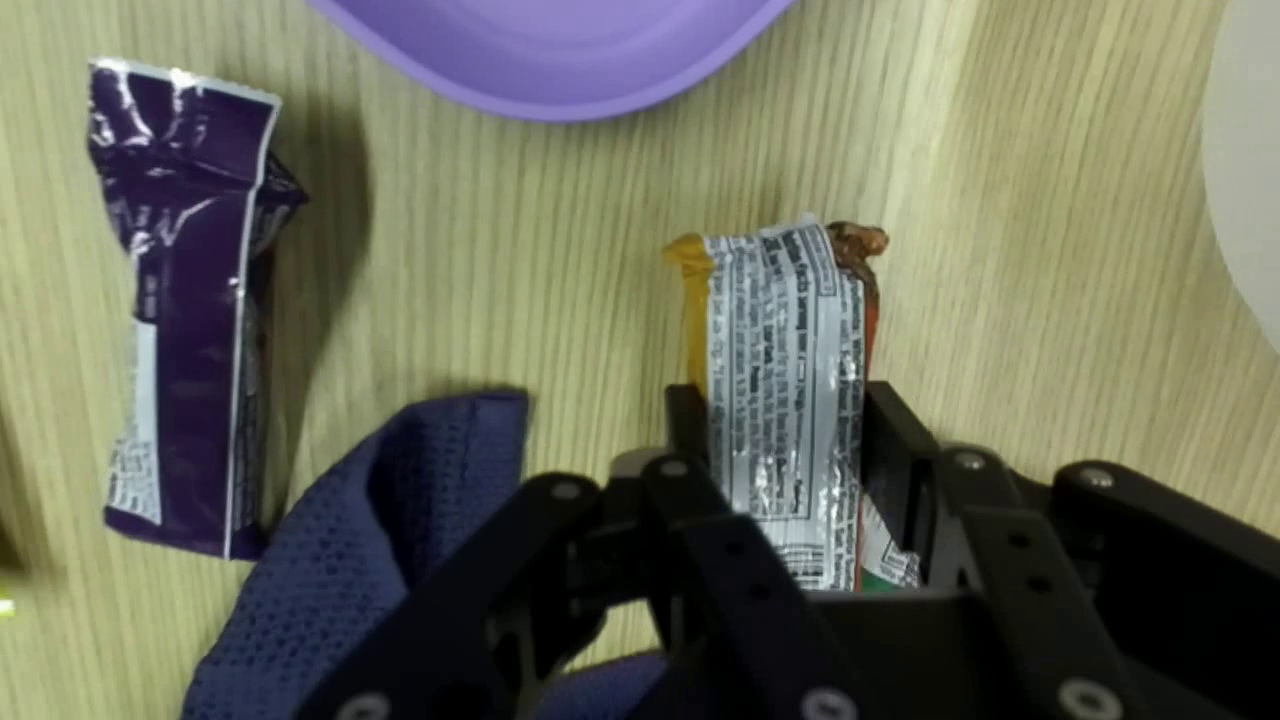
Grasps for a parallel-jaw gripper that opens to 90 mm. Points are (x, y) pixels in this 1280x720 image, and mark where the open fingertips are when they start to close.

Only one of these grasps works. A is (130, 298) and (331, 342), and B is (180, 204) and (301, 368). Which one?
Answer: A

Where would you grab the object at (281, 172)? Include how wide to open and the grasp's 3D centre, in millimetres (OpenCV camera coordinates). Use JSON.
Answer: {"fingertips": [[99, 311], [364, 335]], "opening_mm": 72, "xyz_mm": [-115, -8, 202]}

